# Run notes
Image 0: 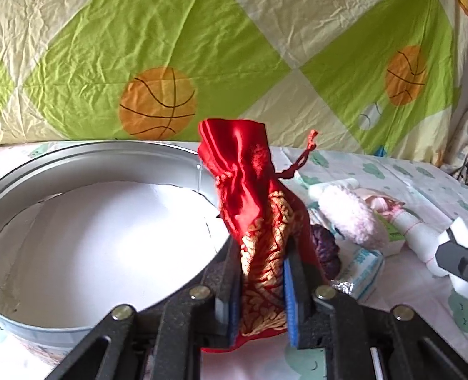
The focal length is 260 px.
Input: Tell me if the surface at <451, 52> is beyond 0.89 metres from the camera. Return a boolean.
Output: False
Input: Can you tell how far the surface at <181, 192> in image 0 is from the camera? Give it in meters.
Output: Around 0.318 metres
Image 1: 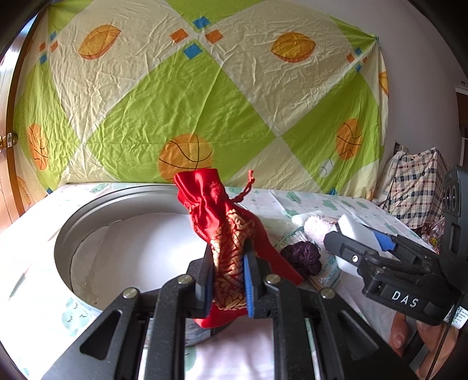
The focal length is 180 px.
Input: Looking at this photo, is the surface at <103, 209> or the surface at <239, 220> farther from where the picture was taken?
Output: The surface at <103, 209>
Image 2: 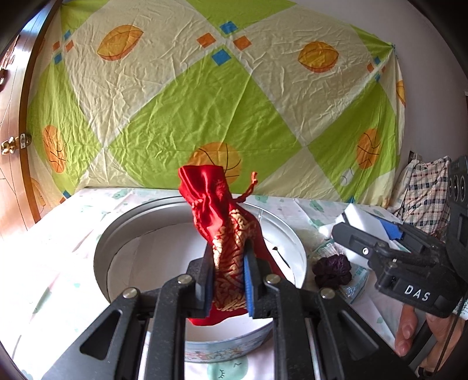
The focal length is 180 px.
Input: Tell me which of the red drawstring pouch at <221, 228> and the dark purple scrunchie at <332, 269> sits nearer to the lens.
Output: The red drawstring pouch
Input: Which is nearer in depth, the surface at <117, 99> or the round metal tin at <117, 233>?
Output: The round metal tin at <117, 233>
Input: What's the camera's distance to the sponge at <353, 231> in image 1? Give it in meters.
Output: Around 0.135 metres
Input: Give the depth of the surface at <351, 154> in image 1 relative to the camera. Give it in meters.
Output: Around 0.537 metres
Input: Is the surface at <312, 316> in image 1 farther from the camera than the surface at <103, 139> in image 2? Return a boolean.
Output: False
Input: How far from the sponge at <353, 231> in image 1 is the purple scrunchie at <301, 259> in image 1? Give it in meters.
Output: Around 0.088 metres
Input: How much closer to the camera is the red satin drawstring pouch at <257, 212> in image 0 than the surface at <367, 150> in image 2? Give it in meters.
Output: 0.387 metres
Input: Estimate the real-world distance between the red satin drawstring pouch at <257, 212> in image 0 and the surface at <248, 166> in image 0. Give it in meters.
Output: Around 0.024 metres
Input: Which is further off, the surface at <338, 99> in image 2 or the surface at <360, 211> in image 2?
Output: The surface at <338, 99> in image 2
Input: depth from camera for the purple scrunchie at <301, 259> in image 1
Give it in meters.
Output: Around 0.206 metres
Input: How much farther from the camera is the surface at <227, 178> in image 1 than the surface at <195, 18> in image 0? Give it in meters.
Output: 0.164 metres
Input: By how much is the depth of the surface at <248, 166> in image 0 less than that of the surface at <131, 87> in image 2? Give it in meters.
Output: 0.225 metres
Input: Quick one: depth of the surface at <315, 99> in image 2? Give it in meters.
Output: Around 0.403 metres
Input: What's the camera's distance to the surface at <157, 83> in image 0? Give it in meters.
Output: Around 0.410 metres
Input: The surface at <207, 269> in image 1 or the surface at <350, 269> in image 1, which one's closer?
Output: The surface at <207, 269> in image 1
